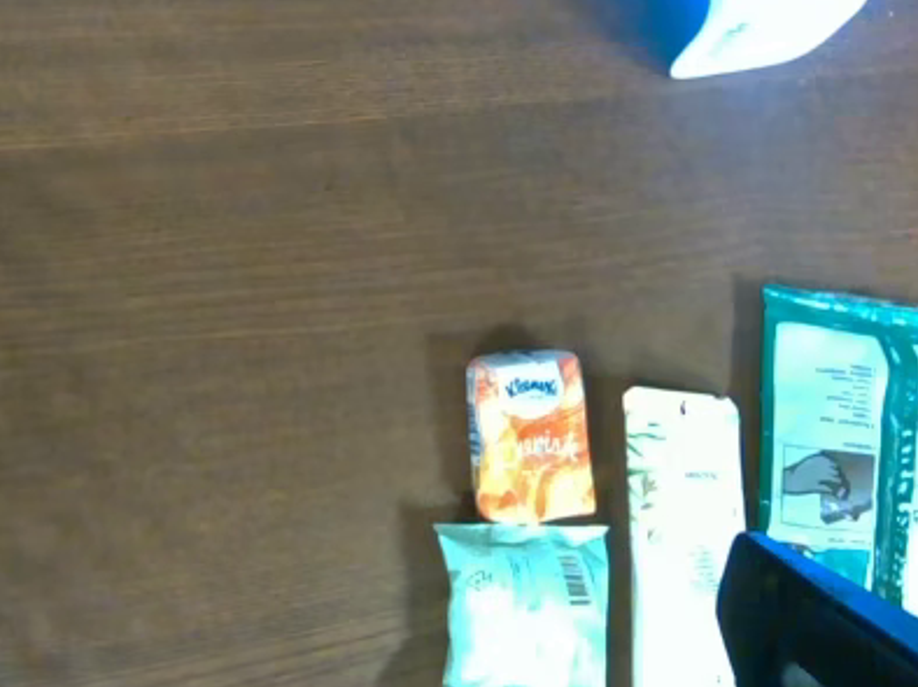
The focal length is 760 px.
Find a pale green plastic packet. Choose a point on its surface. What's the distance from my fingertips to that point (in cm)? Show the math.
Where the fingertips would meet: at (344, 581), depth: about 9.5 cm
Pale green plastic packet: at (527, 571), depth: about 34.4 cm
Forward = object depth - fingertip depth = 34.4 - 9.5 = 24.9 cm
Right of the fingertips: about 8.1 cm
Down from the fingertips: about 8.4 cm
Distance = sqrt(forward^2 + right^2 + down^2) = sqrt(24.9^2 + 8.1^2 + 8.4^2) = 27.5 cm
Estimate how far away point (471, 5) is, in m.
0.400
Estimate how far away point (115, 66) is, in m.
0.371
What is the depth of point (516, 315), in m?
0.386
